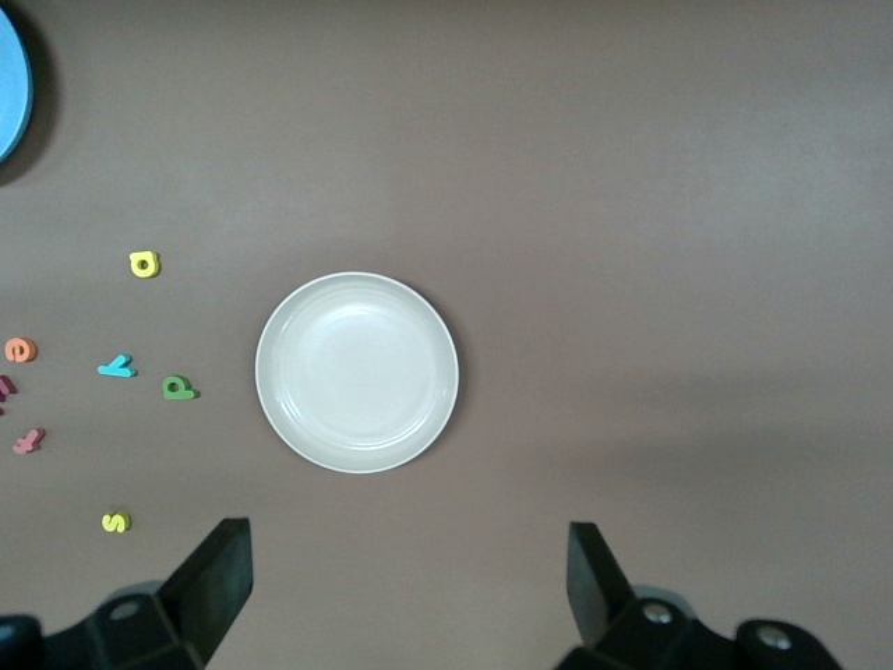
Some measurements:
Q: Please estimate how far the plate at (357, 362) lies ahead of the gripper tips along its pointing axis. (Unit: mm) No need to be exact.
A: Around 379 mm forward.
Q: How far sideways must you move the gripper to be aligned with the plate at (357, 362) in mm? No need to be exact.
A: Maybe 78 mm left.
